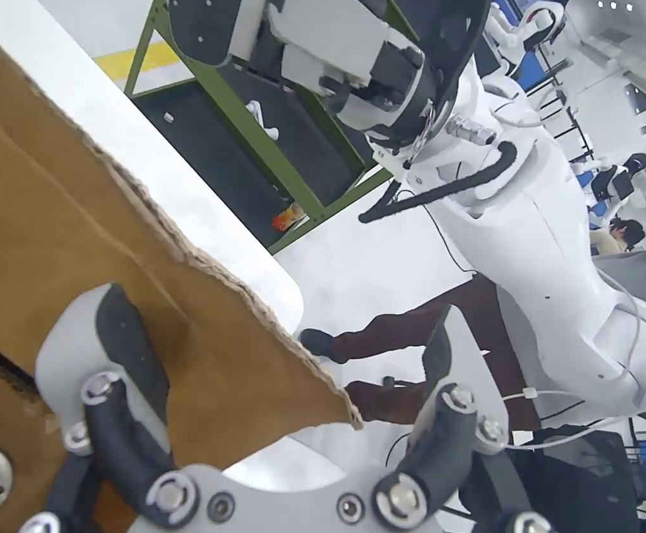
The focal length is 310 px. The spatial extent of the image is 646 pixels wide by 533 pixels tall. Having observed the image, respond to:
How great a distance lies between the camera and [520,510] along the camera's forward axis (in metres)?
0.07

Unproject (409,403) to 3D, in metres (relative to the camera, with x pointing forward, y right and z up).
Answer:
(0.894, 0.256, -0.404)

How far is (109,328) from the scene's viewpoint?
3.12 inches

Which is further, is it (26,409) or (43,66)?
(43,66)

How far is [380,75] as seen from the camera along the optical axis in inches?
6.20

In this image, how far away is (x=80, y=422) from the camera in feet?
0.22

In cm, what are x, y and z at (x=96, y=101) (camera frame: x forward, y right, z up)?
(35.3, -28.0, 20.7)

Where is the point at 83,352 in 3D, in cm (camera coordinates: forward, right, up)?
(7.1, -6.3, -2.2)

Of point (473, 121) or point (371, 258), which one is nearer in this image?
point (473, 121)

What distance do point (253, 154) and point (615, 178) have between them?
12.050ft

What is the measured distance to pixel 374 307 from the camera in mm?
1597

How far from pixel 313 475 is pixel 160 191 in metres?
0.79

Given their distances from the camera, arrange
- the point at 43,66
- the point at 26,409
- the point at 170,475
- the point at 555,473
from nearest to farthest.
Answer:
the point at 170,475, the point at 26,409, the point at 43,66, the point at 555,473

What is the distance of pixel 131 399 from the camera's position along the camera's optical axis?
6.8 cm

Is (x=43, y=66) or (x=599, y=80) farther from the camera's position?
(x=599, y=80)

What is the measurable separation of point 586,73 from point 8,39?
5928mm

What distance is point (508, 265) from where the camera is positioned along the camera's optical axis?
1.042 feet

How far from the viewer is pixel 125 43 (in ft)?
3.80

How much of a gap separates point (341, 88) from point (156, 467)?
16.8 centimetres

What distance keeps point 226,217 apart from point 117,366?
38.6 cm

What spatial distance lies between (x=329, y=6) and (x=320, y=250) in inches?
51.73

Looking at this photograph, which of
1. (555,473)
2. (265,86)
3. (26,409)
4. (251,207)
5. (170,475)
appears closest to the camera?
(170,475)

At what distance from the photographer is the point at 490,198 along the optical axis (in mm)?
285
